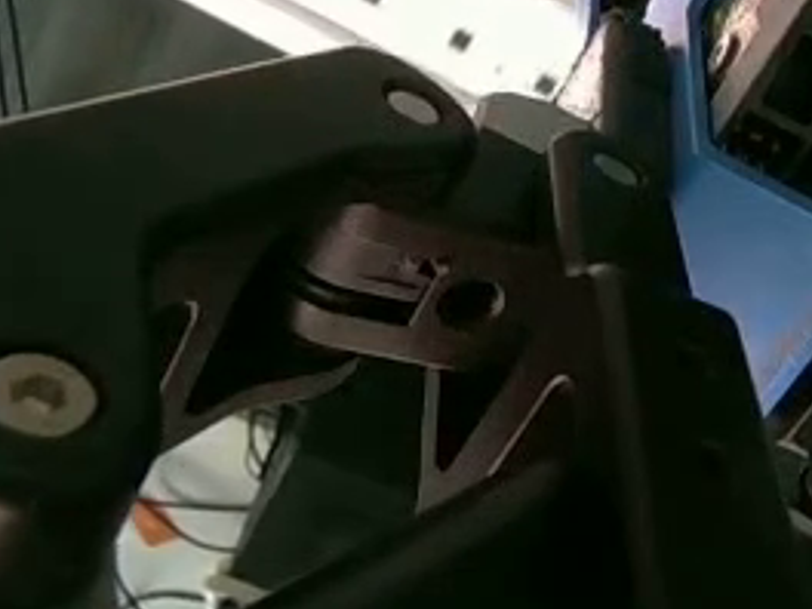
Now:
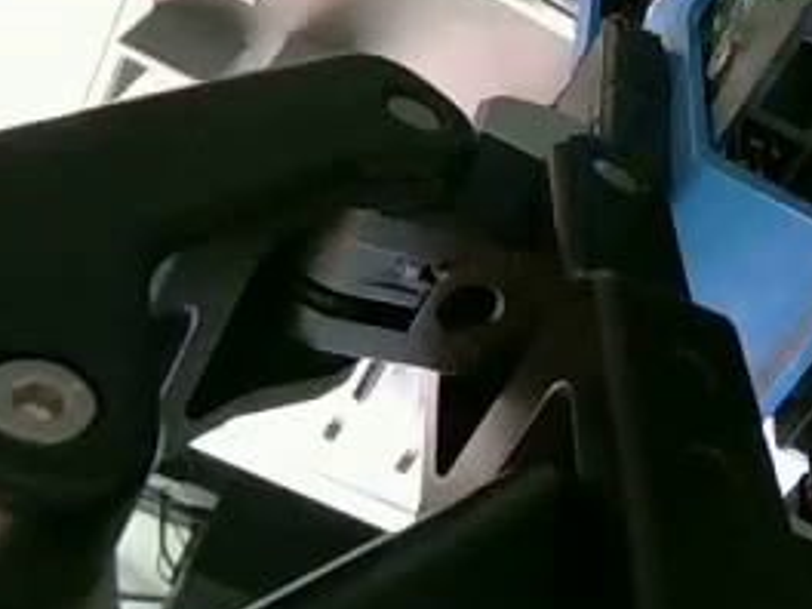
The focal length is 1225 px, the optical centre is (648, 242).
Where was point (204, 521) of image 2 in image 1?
[301, 409]
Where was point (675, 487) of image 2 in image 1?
on the gripper
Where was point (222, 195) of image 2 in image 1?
on the gripper
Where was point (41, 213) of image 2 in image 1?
on the gripper
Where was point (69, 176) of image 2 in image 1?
on the gripper
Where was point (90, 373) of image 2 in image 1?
on the gripper
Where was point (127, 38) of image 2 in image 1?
out of view
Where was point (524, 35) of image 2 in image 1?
out of view
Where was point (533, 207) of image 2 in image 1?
on the gripper
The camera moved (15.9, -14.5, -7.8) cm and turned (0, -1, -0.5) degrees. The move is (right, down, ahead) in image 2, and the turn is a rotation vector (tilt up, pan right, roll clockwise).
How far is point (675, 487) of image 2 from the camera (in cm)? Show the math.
In image 1: it moves with the camera, so can't triangulate
Estimated depth ≈ 8.1 cm
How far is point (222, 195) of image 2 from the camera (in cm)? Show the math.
In image 1: it moves with the camera, so can't triangulate
Estimated depth ≈ 9.2 cm
